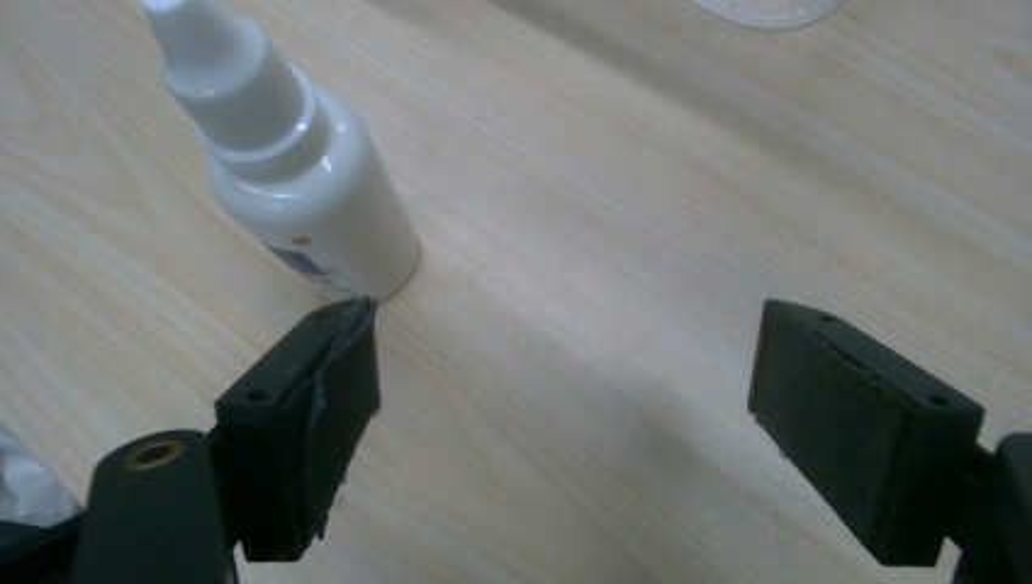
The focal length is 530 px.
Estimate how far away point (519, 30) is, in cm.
16.4
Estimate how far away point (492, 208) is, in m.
0.145
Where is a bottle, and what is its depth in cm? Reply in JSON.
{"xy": [298, 176], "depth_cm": 8.5}
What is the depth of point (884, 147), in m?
0.146
